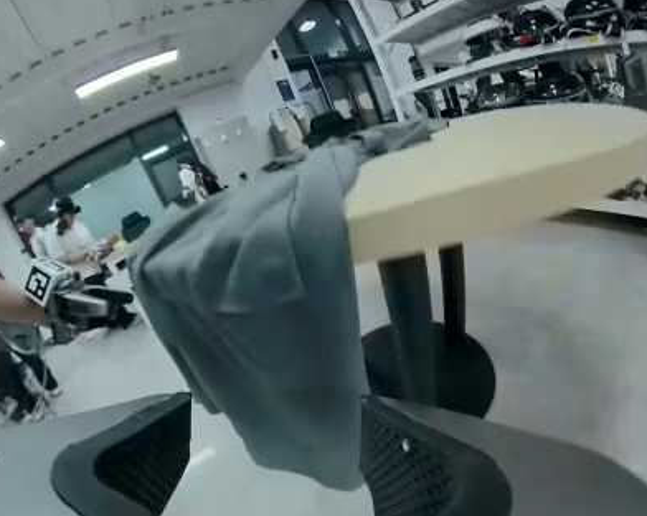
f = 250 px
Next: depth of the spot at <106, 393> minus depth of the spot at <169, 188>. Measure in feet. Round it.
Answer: Roughly -9 feet.
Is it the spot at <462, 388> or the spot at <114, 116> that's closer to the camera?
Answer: the spot at <462, 388>
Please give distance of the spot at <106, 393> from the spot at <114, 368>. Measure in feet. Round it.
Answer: About 1 foot apart.
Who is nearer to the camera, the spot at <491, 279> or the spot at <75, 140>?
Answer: The spot at <491, 279> sits closer.
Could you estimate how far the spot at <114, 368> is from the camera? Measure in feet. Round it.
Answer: 5 feet, roughly.
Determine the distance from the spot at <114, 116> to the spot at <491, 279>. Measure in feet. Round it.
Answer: ~17 feet
